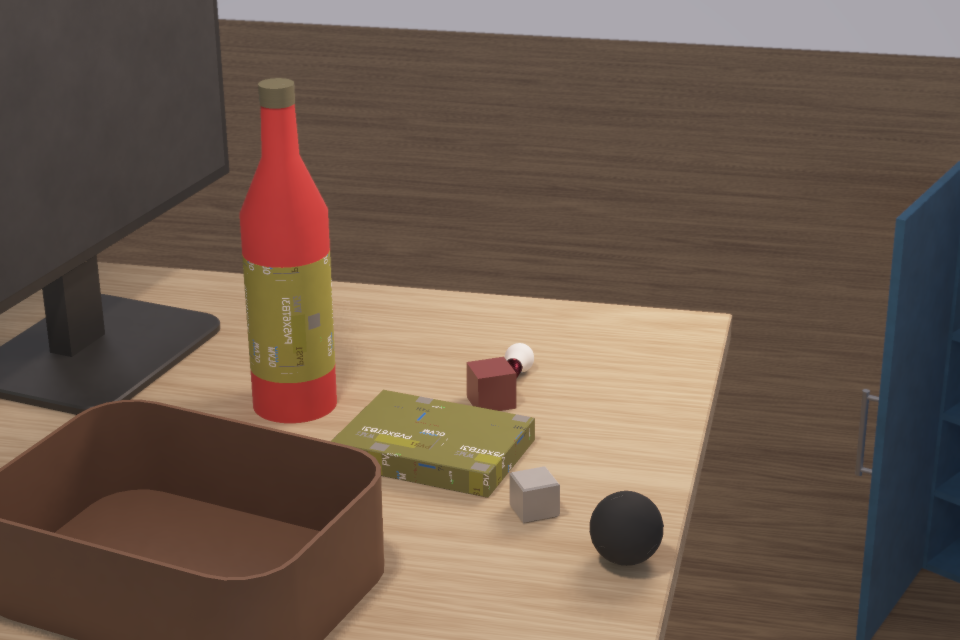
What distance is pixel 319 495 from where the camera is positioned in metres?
1.392

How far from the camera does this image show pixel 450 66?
18.984 feet

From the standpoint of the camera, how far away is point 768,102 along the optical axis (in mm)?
5414

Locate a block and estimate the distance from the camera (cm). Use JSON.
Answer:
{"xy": [534, 494], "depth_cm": 141.1}

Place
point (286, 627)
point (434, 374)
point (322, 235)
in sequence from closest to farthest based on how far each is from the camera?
point (286, 627) → point (322, 235) → point (434, 374)

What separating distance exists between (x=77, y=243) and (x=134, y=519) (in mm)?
331

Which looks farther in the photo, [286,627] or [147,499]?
[147,499]

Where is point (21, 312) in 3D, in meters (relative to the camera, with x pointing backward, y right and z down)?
(-1.799, -0.463, -0.008)

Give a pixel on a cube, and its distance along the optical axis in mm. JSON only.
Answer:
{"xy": [491, 384], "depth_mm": 1581}

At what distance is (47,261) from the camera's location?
1.604 m

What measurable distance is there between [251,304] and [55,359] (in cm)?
24.6

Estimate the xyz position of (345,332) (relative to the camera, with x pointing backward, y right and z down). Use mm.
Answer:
(-1749, -132, 12)

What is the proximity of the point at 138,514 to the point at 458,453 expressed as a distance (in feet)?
0.869

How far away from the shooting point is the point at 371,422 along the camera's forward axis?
1.529 m

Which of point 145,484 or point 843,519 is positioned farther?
point 843,519

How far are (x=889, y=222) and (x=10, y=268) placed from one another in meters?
3.300

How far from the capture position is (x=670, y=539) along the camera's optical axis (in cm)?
139.6

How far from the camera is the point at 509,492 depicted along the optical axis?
1440 millimetres

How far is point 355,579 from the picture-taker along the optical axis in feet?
4.294
